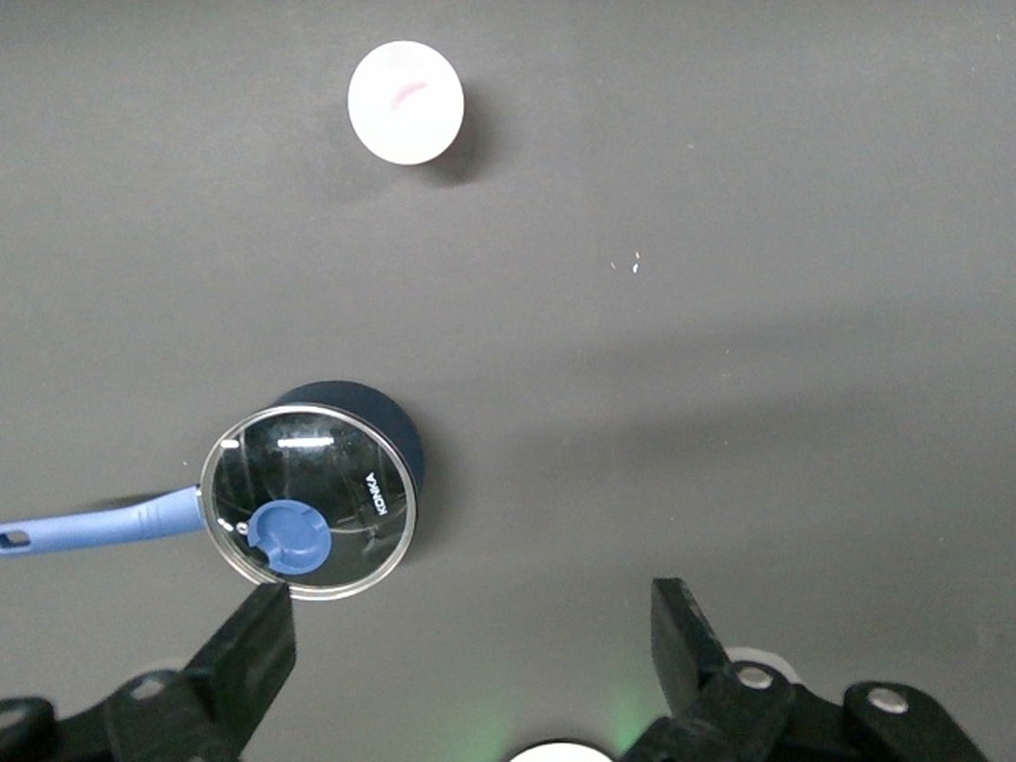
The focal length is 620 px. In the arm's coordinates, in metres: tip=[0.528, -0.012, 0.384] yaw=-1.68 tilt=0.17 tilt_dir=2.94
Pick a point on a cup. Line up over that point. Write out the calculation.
Cup: at (408, 102)
Going straight down, the gripper lands at: (507, 348)
Gap right in the image ≈ -0.062 m
Gap up in the image ≈ 0.185 m
Image right, in the arm's axes = (cos(yaw), sin(yaw)) = (cos(-1.68), sin(-1.68)) = (-0.109, -0.994)
Image up, in the arm's axes = (-sin(yaw), cos(yaw)) = (0.994, -0.109)
Move = gap right × image right + gap up × image up = -0.062 × (-0.109, -0.994) + 0.185 × (0.994, -0.109) = (0.191, 0.041) m
Goal = tip + move = (0.528, -0.012) + (0.191, 0.041) = (0.719, 0.029) m
Distance to move = √(0.191² + 0.041²) = 0.195 m
Lined up to begin with (within 0.02 m)? 0.195 ≥ 0.02, so no
